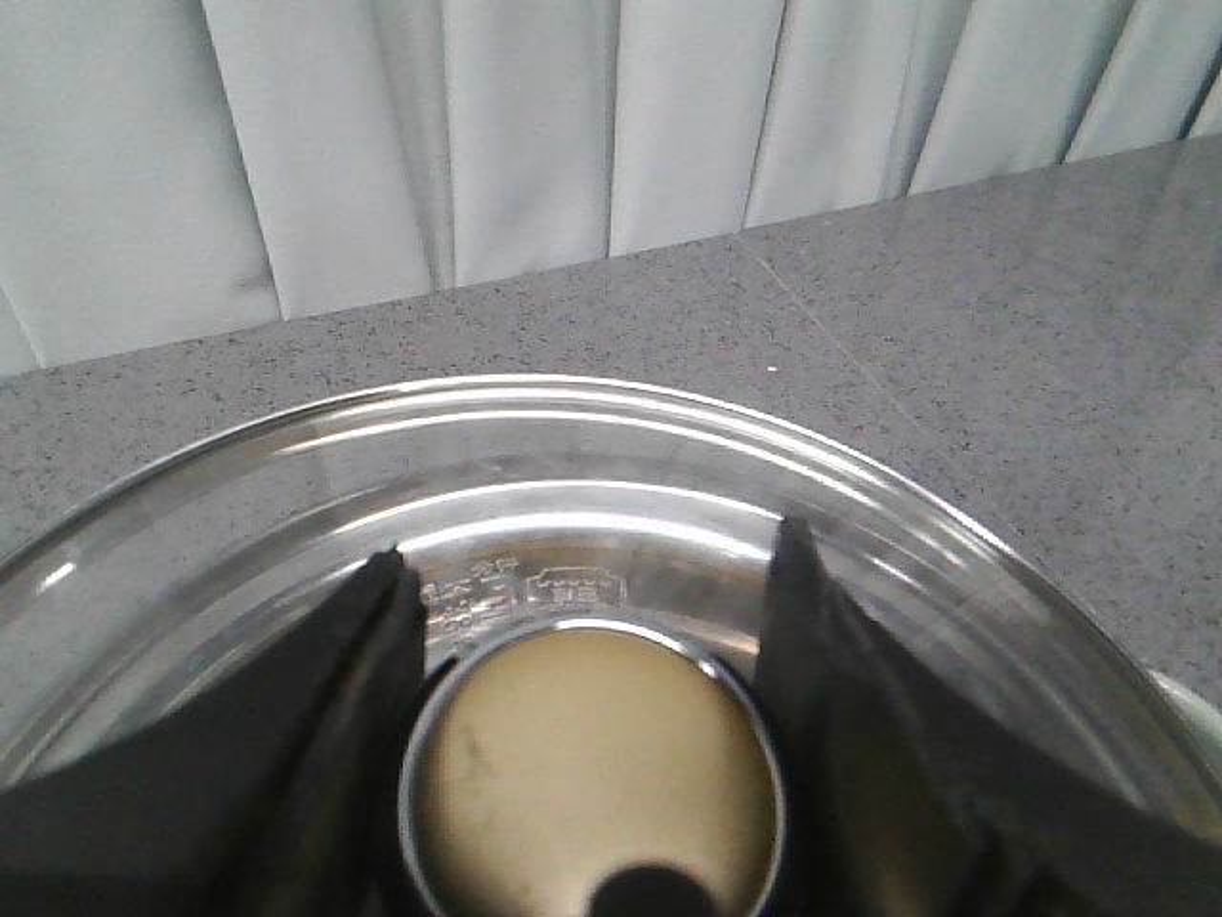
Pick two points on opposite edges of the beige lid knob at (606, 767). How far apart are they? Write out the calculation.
Real size ≈ 4.0 cm
Edges: (405, 767), (774, 767)
Apparent size = 774 - 405 = 369 px
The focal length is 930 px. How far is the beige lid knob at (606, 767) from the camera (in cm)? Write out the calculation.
Depth = focal length × real size / apparent size = 930 × 4.0 / 369 = 10.1 cm
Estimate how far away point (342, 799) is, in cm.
9.1
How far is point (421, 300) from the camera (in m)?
0.520
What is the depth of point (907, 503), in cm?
19.3
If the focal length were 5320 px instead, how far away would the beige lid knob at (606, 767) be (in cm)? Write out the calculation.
Depth = focal length × real size / apparent size = 5320 × 4.0 / 369 = 57.7 cm
